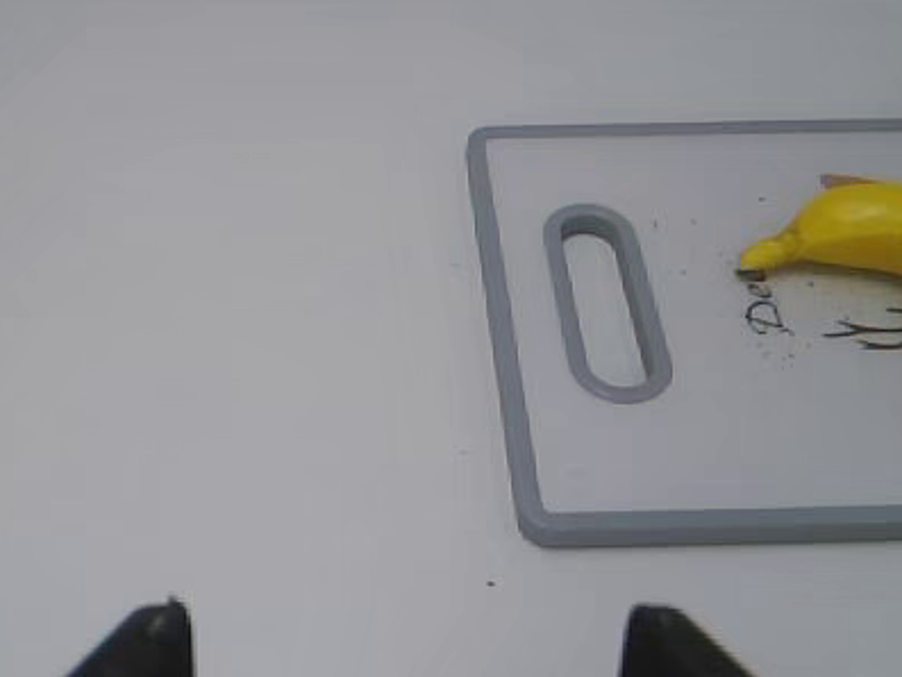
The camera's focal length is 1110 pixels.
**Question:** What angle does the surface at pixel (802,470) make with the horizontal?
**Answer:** 1 degree

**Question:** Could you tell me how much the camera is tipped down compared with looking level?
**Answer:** 47 degrees

